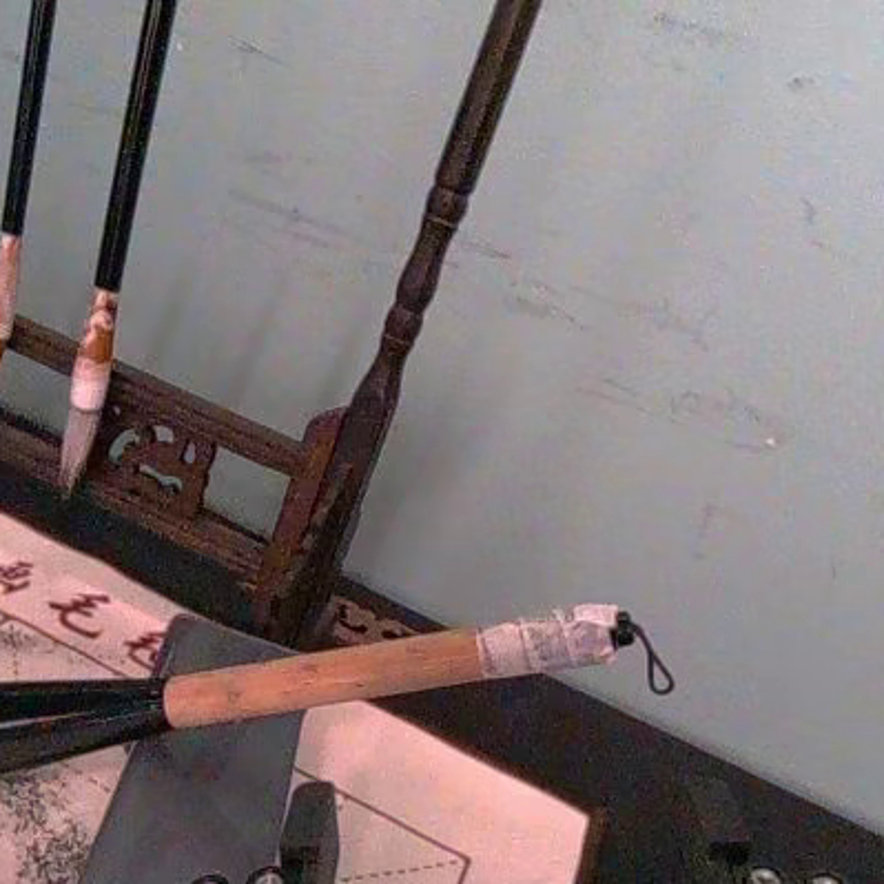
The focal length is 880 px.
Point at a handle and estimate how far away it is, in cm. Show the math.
Pixel: (557, 641)
Opposite edges: (164, 709), (614, 630)
Span in pixels = sqrt((614 - 164)**2 + (709 - 630)**2) = 457 px
Physical span ~ 11.3 cm
Distance = focal length * physical span / span in pixels = 880 * 11.3 / 457 = 21.8 cm
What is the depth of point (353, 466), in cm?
30.9
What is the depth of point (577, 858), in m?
0.336
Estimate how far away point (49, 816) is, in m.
0.270
